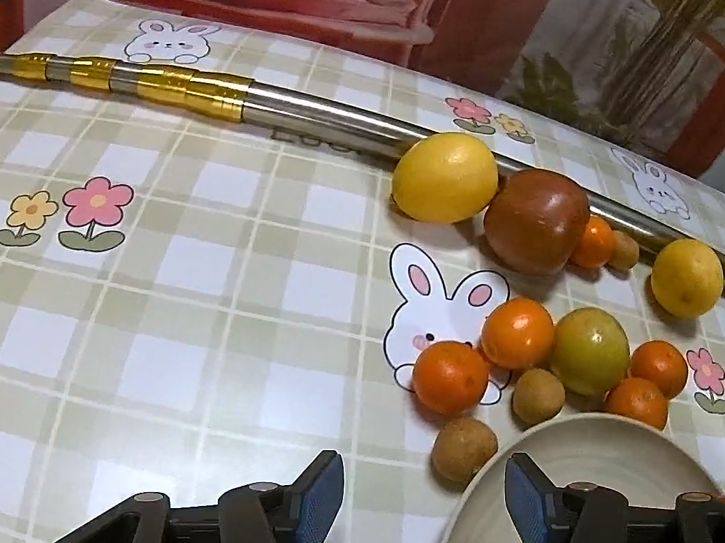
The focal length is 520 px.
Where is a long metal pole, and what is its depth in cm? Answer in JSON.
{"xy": [321, 108], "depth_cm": 29.9}
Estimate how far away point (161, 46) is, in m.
0.32
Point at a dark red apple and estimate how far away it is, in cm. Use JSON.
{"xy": [537, 220], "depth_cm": 27.8}
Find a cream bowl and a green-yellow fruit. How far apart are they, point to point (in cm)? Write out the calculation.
Cream bowl: at (580, 447), depth ≈ 24.5 cm
Green-yellow fruit: at (591, 350), depth ≈ 25.6 cm
Gap across the image ≈ 4.8 cm
Depth gap = 25.6 - 24.5 = 1.1 cm
Total distance = √(gap across the image² + depth gap²) = √(4.8² + 1.1²) = 4.9 cm
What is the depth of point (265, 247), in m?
0.26
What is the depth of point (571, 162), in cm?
42.1
